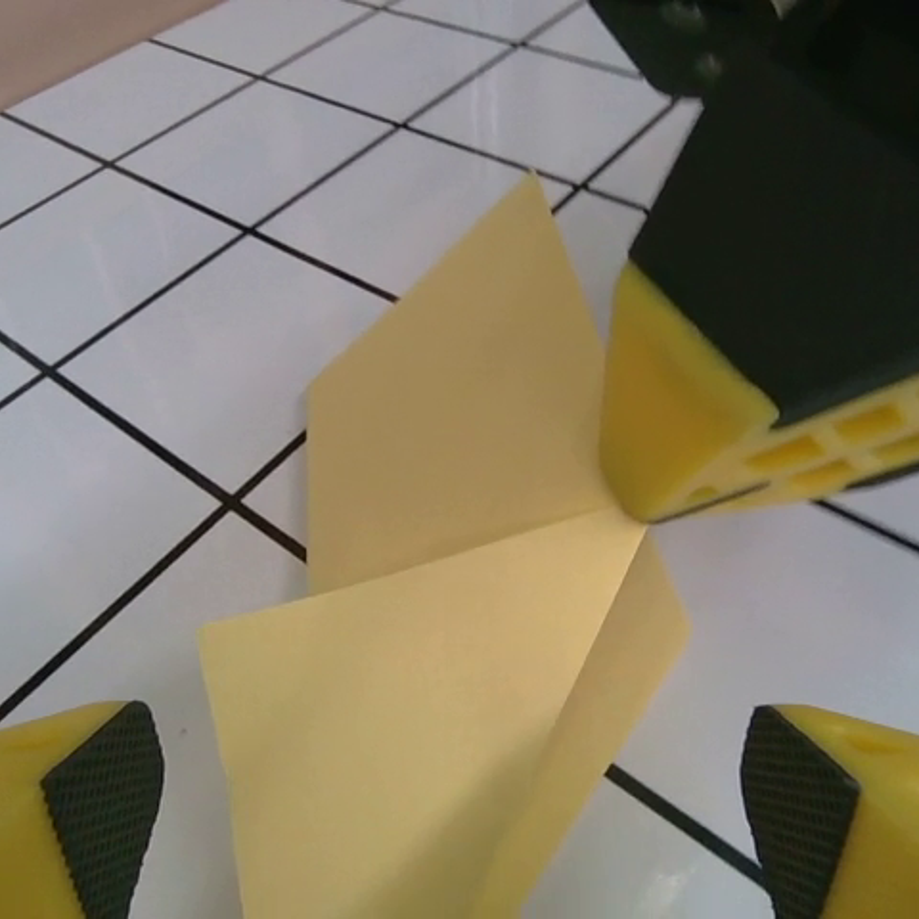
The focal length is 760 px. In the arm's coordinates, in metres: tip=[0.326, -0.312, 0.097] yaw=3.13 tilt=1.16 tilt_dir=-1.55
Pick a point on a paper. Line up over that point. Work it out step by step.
Paper: pixel (425, 717)
Going straight down, the gripper lands at: (466, 824)
Gap right in the picture ≈ -0.006 m
Gap up in the picture ≈ 0.016 m
Picture right, in the arm's axes = (cos(yaw), sin(yaw)) = (cos(3.13), sin(3.13)) = (-1.000, 0.012)
Picture up, in the arm's axes = (-sin(yaw), cos(yaw)) = (-0.012, -1.000)
Move = gap right · picture right + gap up · picture up = -0.006 · (-1.000, 0.012) + 0.016 · (-0.012, -1.000) = (0.006, -0.016) m
Target = tip + move = (0.326, -0.312) + (0.006, -0.016) = (0.332, -0.328) m
Length of the move = √(0.006² + (-0.016)²) = 0.017 m
Already lined up (within 0.02 m)? 0.017 < 0.02, so yes
